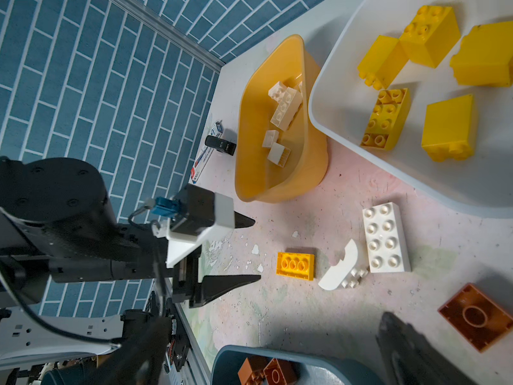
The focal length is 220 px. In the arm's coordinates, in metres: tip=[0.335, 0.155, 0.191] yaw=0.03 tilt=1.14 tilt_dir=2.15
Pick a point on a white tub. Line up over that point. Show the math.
White tub: pixel (512, 181)
Spot straight below the gripper: (409, 313)
Gap right in the image ≈ 0.098 m
Gap up in the image ≈ 0.090 m
Image right, in the arm's axes = (cos(yaw), sin(yaw)) = (cos(0.03), sin(0.03)) = (1.000, 0.030)
Image up, in the arm's axes = (-sin(yaw), cos(yaw)) = (-0.030, 1.000)
Move = gap right × image right + gap up × image up = 0.098 × (1.000, 0.030) + 0.090 × (-0.030, 1.000) = (0.095, 0.093) m
Target = tip + move = (0.335, 0.155) + (0.095, 0.093) = (0.430, 0.248) m
Length of the move = √(0.095² + 0.093²) = 0.133 m
Already lined up (within 0.02 m)? 0.133 ≥ 0.02, so no
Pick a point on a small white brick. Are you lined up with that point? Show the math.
Small white brick: pixel (388, 258)
Spot straight below the gripper: (409, 313)
Gap right in the image ≈ 0.001 m
Gap up in the image ≈ 0.045 m
Image right, in the arm's axes = (cos(yaw), sin(yaw)) = (cos(0.03), sin(0.03)) = (1.000, 0.030)
Image up, in the arm's axes = (-sin(yaw), cos(yaw)) = (-0.030, 1.000)
Move = gap right × image right + gap up × image up = 0.001 × (1.000, 0.030) + 0.045 × (-0.030, 1.000) = (0.000, 0.045) m
Target = tip + move = (0.335, 0.155) + (0.000, 0.045) = (0.335, 0.200) m
Length of the move = √(0.000² + 0.045²) = 0.045 m
Lined up (within 0.02 m)? 0.045 ≥ 0.02, so no
